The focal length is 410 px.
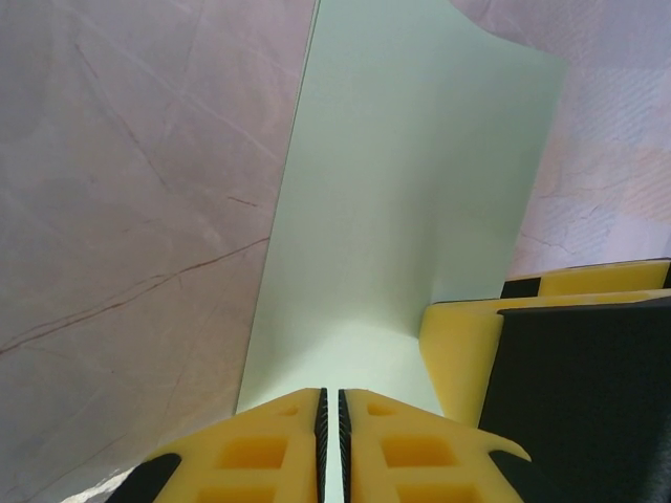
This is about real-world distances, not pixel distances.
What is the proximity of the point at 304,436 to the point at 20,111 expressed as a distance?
0.203ft

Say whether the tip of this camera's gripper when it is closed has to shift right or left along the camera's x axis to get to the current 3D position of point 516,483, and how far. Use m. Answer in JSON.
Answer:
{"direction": "right", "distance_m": 0.024}

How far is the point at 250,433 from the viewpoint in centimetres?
6.9

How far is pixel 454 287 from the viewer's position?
0.15 metres

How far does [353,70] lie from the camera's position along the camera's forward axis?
8.5 cm

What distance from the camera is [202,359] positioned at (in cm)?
8.4

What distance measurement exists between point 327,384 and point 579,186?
0.17m

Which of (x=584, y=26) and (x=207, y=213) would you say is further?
(x=584, y=26)

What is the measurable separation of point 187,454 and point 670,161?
0.41 m

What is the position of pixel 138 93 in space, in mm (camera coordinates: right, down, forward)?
(-28, -23, 60)

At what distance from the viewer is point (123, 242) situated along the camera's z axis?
0.216 ft

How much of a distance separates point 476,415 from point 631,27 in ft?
0.62

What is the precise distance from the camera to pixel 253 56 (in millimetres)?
70

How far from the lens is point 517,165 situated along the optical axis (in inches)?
5.90

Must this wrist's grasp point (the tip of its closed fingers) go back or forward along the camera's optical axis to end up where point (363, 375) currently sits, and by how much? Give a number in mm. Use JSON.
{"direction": "forward", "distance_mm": 33}

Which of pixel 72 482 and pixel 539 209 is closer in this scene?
pixel 72 482

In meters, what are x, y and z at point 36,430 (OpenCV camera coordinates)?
(-0.048, 0.029, 0.066)

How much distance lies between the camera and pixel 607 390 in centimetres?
7.8

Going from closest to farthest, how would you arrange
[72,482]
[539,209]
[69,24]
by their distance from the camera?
[69,24], [72,482], [539,209]

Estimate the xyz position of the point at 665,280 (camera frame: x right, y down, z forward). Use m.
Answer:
(0.112, 0.009, 0.136)

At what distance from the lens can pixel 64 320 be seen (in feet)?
0.21

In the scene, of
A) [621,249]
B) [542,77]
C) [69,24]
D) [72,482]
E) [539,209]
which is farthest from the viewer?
[621,249]

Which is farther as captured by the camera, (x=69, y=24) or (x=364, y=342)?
(x=364, y=342)

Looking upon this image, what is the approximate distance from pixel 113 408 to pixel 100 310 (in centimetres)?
2.0

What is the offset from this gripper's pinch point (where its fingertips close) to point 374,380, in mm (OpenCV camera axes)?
(14, 6, 39)

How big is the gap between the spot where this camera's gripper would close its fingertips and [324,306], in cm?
2.4
